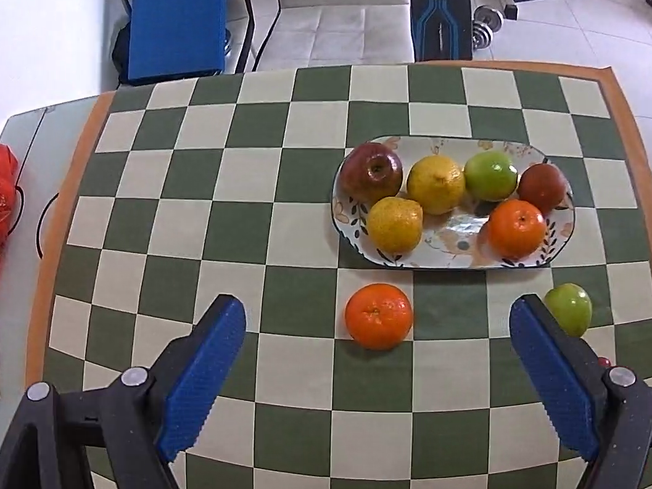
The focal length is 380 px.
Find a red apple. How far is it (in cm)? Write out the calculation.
Position in the image: (370, 176)
Edge pixels: (347, 157), (399, 191)
Apparent span = √((399 - 347)² + (191 - 157)²) = 62 px
Physical span ≈ 6.2 cm
Distance = focal length × physical span / apparent span = 380 × 6.2 / 62 = 38.0 cm
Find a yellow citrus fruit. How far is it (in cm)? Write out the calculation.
Position in the image: (435, 182)
Edge pixels: (415, 163), (457, 203)
Apparent span = √((457 - 415)² + (203 - 163)²) = 58 px
Physical span ≈ 5.8 cm
Distance = focal length × physical span / apparent span = 380 × 5.8 / 58 = 38.0 cm
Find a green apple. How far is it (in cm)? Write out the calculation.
Position in the image: (490, 173)
Edge pixels: (491, 150), (491, 201)
Apparent span = 201 - 150 = 51 px
Physical span ≈ 5.4 cm
Distance = focal length × physical span / apparent span = 380 × 5.4 / 51 = 40.2 cm
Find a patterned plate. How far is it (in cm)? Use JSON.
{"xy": [452, 243], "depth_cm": 39.9}
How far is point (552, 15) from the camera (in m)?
1.72
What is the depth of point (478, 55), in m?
1.53
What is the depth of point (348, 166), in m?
0.38
